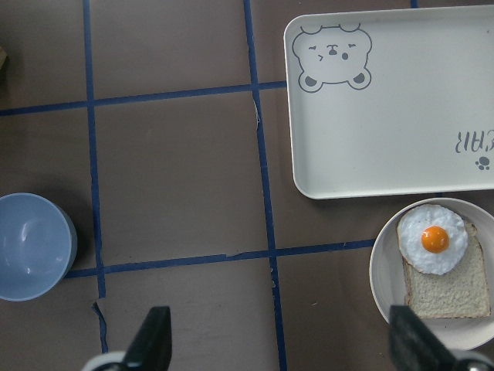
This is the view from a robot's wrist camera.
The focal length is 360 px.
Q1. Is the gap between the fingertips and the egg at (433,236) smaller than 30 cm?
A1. no

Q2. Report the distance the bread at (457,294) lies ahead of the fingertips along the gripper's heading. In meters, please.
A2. 0.298 m from the fingertips.

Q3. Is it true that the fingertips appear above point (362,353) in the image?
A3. Yes.

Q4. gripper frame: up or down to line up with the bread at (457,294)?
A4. Go down.

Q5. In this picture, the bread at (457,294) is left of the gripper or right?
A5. Easy: right.

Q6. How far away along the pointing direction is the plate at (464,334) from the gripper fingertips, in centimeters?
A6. About 29.4 cm, forward only.

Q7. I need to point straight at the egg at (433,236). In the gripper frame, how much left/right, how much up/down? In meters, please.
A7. Move the gripper 0.225 m right and 0.038 m down.

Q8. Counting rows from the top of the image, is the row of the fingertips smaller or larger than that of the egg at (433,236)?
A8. The row number is larger for the fingertips.

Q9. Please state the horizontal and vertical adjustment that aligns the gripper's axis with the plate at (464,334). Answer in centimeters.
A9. You'd move 27.2 cm right and 17.0 cm down.

